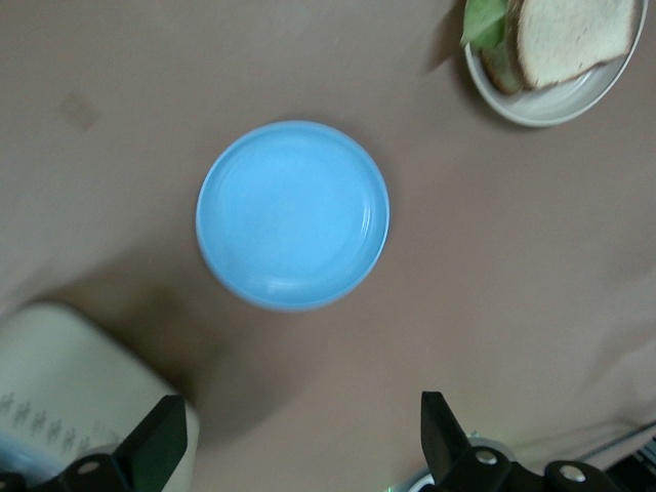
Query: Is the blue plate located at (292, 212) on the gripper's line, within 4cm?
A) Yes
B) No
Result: B) No
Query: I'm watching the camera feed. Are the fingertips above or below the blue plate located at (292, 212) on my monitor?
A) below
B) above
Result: A) below
